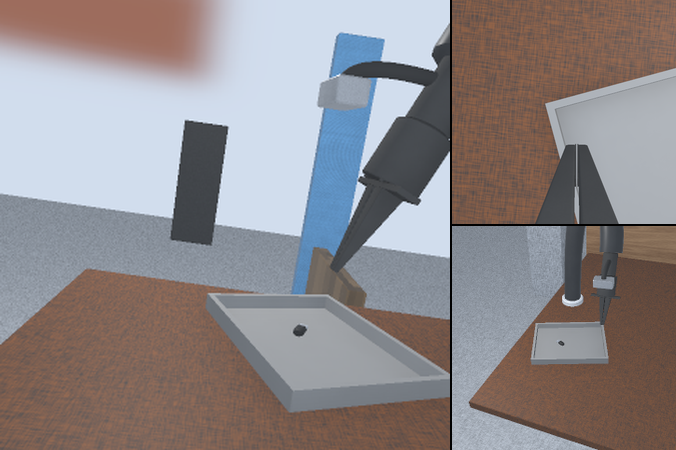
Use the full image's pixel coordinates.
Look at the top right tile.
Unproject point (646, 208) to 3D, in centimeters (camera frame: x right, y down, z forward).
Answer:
(9.1, 10.5, 27.4)

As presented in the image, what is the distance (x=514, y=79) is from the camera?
0.281 meters

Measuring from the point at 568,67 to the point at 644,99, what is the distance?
3.53 inches

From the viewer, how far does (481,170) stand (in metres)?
0.284

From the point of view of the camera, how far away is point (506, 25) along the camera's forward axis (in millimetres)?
281

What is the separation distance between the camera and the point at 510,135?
0.282 meters

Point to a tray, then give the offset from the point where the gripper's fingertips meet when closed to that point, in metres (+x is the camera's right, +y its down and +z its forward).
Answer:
[650, 143], offset (0.088, 0.014, 0.126)

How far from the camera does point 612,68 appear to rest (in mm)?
277

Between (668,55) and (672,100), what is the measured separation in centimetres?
4.9

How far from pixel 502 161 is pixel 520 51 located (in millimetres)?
124

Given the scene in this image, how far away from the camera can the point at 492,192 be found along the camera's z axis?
0.284 meters

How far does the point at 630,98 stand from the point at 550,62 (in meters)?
0.096

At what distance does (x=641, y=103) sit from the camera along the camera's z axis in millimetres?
273

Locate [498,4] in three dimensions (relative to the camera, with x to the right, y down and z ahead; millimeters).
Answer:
(-72, -119, 281)

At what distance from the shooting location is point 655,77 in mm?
253
